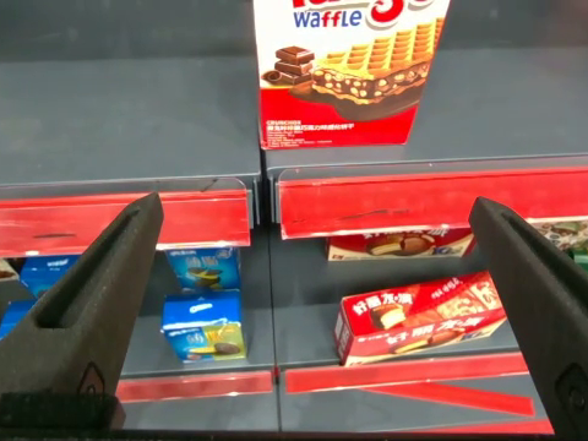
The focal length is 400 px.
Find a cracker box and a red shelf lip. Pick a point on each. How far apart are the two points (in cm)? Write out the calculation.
Cracker box: pixel (346, 49), depth ≈ 20.6 cm
Red shelf lip: pixel (424, 200), depth ≈ 26.0 cm
Difference in the image plane ≈ 9.5 cm
Depth difference = 26.0 − 20.6 = 5.4 cm
Total distance = √(difference in the image plane² + depth difference²) = √(9.5² + 5.4²) = 10.9 cm
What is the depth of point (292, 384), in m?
0.572
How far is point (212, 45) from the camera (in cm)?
33.7
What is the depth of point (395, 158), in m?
0.257
